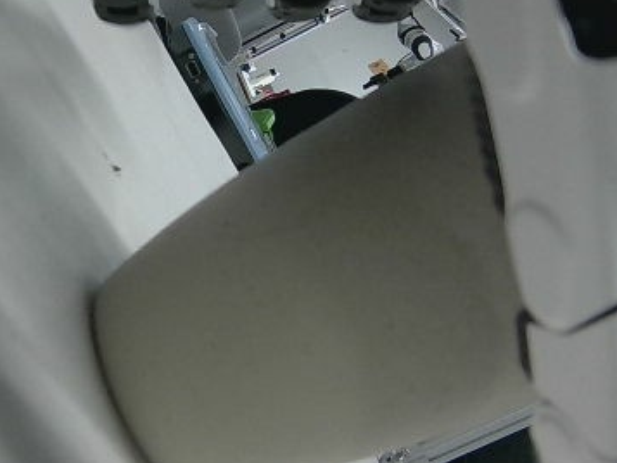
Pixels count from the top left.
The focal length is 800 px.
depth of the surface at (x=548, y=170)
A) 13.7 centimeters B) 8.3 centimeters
B
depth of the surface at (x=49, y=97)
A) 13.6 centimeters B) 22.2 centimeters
B
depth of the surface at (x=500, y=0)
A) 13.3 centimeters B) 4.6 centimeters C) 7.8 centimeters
C
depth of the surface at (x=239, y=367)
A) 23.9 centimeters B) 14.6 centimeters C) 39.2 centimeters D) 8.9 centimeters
B
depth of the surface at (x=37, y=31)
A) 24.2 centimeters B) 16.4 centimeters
A
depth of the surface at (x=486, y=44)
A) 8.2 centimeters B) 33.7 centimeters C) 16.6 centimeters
A
